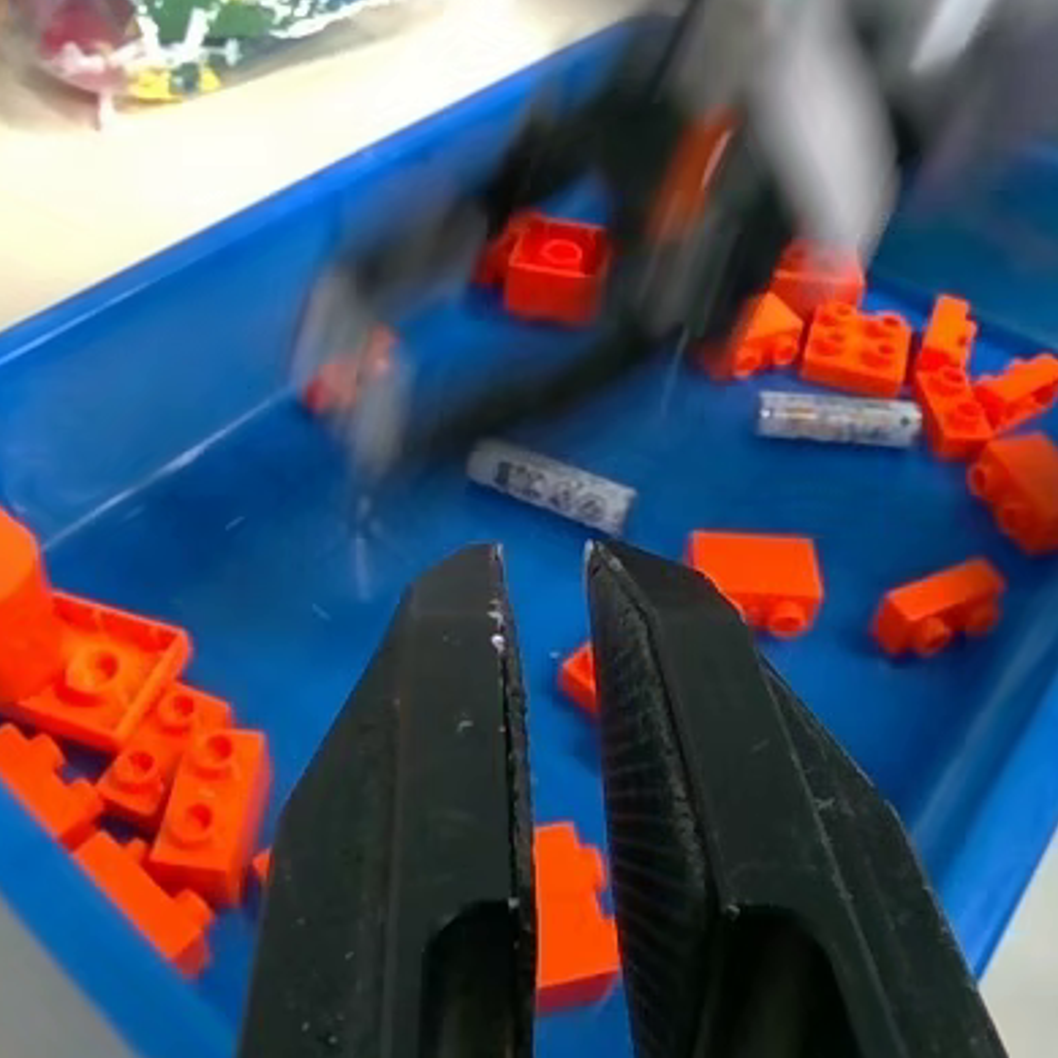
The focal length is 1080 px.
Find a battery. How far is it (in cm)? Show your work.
Location: (833, 420)
Edges: (760, 413), (920, 426)
Size in pixels = √((920 - 760)² + (426 - 413)²) = 161 px
True size ≈ 4.5 cm
Depth = focal length × true size / size in pixels = 1080 × 4.5 / 161 = 30.2 cm
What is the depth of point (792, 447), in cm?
31.1
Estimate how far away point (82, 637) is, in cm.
24.5
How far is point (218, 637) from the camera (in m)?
0.256
